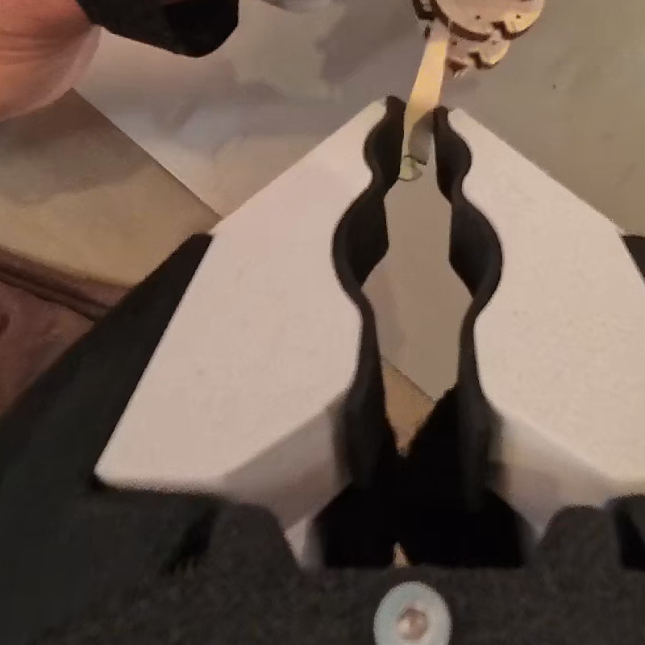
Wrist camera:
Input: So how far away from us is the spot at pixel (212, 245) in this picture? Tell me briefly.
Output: About 0.097 meters.
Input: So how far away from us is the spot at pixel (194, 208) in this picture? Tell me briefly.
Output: About 0.340 meters.
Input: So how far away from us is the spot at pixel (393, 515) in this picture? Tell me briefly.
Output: About 0.304 meters.
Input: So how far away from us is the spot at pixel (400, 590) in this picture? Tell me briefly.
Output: About 0.058 meters.
